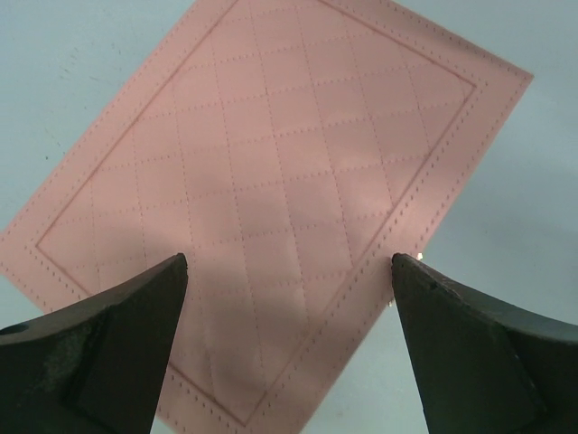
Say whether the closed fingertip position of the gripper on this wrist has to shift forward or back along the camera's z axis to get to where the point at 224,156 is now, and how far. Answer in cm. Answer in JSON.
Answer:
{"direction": "forward", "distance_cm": 2.1}

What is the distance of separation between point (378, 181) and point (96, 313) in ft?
0.404

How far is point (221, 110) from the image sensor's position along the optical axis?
0.578 ft

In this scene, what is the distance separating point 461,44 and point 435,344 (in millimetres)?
146

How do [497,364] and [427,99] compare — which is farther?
[427,99]

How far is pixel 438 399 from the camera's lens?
0.339 ft

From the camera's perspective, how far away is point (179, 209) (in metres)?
0.167

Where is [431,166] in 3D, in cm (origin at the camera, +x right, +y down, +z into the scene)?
(6.4, -2.4, 16.1)

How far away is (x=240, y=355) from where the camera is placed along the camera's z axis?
0.493 ft

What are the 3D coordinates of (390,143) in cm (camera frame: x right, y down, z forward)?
(4.6, -3.6, 16.5)

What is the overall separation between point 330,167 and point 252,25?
0.293 feet

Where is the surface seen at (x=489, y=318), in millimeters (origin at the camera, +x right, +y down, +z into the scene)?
(45, 23, 80)

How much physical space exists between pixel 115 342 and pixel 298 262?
8.4 centimetres

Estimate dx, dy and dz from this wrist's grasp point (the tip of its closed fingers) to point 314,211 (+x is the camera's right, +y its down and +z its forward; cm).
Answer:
(1.2, -2.2, 1.2)

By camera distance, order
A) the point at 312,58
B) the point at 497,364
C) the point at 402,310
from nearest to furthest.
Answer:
the point at 497,364 → the point at 402,310 → the point at 312,58

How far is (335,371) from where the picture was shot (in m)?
0.146

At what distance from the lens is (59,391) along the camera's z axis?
6.8cm

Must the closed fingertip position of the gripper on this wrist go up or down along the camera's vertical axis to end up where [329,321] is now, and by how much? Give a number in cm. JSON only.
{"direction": "down", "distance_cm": 2.6}

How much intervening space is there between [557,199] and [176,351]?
0.907 feet

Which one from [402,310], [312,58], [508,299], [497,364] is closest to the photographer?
[497,364]

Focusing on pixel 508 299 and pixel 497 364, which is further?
pixel 508 299

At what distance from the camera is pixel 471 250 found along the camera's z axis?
0.255 m

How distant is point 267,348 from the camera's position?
15.0cm

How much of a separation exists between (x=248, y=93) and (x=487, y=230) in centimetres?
19.6

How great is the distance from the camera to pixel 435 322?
0.342 ft

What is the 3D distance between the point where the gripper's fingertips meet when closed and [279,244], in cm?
1.2

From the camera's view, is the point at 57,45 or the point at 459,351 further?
the point at 57,45
